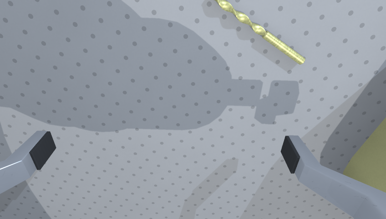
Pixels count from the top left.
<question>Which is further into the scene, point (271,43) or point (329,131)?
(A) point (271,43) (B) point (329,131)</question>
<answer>B</answer>
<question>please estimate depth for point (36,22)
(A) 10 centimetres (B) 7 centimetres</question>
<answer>A</answer>
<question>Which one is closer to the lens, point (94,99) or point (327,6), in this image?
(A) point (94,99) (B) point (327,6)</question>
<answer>B</answer>
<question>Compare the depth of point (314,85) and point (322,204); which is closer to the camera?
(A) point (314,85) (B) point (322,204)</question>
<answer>A</answer>
